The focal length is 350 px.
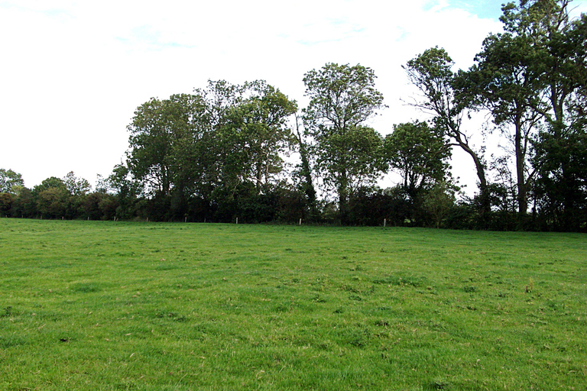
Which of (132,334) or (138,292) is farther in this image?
(138,292)

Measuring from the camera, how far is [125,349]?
6.00 metres

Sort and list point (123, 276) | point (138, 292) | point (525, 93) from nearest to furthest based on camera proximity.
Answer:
point (138, 292), point (123, 276), point (525, 93)

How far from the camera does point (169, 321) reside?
25.1 feet

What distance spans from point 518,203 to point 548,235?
7.74 metres

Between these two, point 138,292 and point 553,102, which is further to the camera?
point 553,102

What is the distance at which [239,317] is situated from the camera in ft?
26.3

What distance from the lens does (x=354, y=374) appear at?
17.5 feet

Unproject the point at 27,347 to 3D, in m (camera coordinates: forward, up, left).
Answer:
(5.91, -2.57, 4.51)

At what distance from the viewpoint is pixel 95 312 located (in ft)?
26.6

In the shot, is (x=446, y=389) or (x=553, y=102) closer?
(x=446, y=389)

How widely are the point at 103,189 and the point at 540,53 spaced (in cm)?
8040

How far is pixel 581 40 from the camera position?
30172 mm

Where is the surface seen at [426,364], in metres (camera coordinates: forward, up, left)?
(5.66, -2.75, -2.15)

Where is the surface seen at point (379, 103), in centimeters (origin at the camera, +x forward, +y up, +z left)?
(4547, 1200, -1120)

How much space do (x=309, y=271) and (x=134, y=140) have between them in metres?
56.0

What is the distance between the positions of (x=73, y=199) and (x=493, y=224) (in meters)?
77.0

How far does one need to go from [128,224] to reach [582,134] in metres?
50.3

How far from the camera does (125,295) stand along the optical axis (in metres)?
9.70

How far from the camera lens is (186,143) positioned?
171ft

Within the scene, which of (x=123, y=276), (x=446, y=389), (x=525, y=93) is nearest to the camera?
(x=446, y=389)

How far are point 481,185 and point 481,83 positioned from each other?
10625 millimetres

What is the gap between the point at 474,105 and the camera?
36.8m
